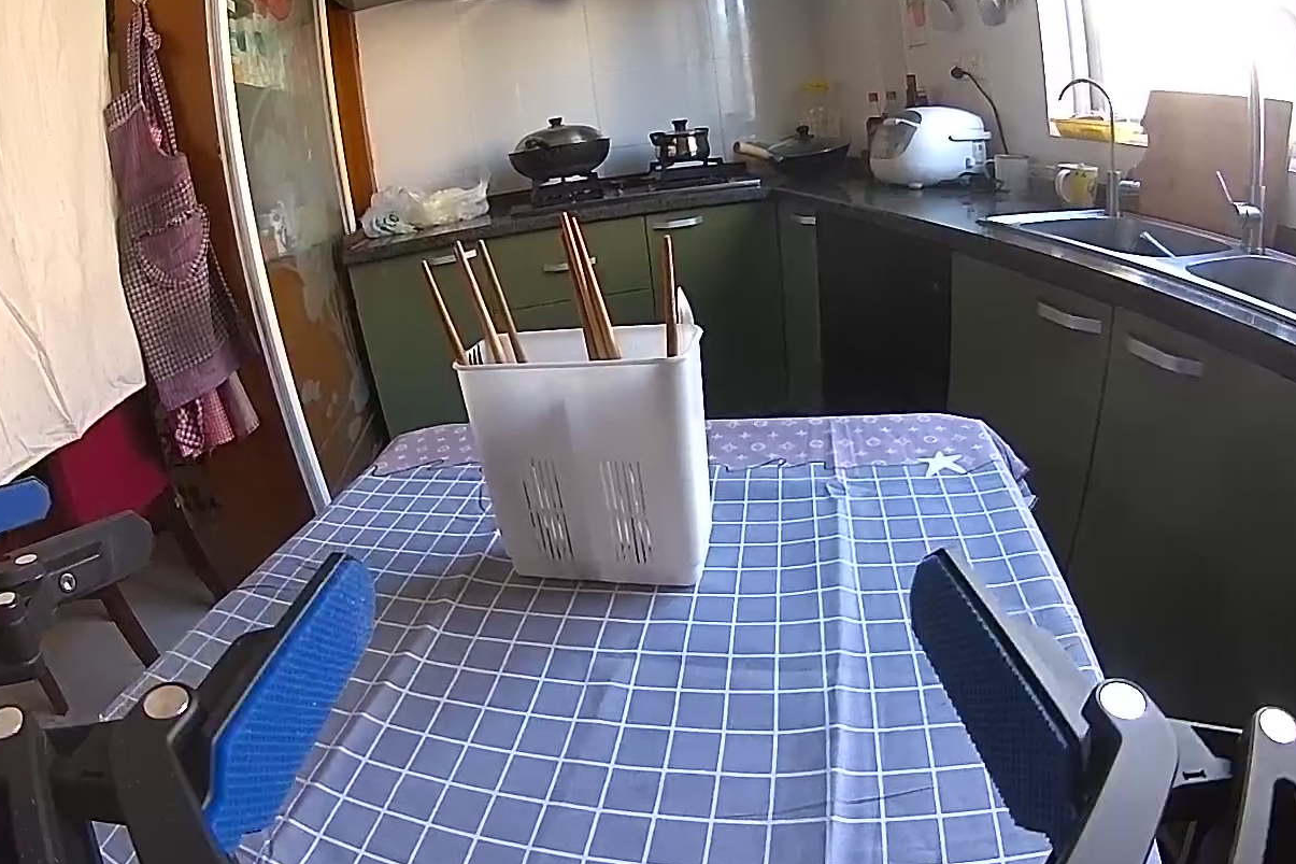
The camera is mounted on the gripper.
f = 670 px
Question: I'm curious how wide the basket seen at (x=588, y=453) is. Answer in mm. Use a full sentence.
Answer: For the basket seen at (x=588, y=453), the width is 139 mm.

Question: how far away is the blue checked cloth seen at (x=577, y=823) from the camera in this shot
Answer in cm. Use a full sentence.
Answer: In camera coordinates, the blue checked cloth seen at (x=577, y=823) has a depth of 25.3 cm.

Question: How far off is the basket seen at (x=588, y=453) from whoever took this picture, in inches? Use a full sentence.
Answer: Looking through the camera, the basket seen at (x=588, y=453) is about 15.1 in away.

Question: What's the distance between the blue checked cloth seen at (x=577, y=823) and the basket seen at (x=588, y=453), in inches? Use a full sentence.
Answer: The real-world distance between the blue checked cloth seen at (x=577, y=823) and the basket seen at (x=588, y=453) is approximately 8.1 in.

